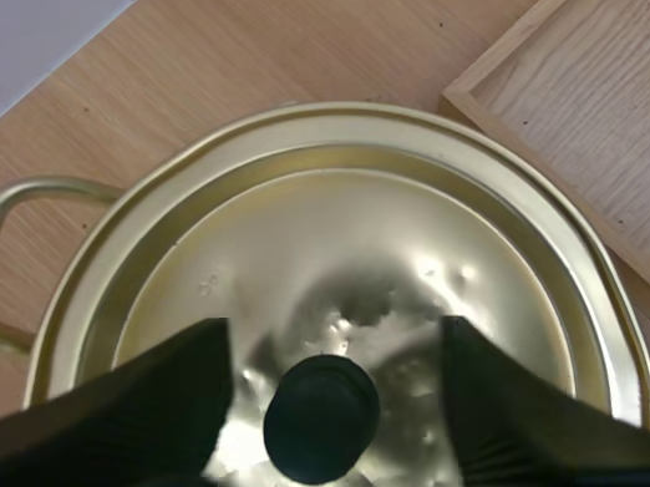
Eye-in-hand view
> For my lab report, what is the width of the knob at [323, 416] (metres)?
The knob at [323, 416]: about 0.024 m.
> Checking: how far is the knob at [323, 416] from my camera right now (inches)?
Approximately 4.1 in.
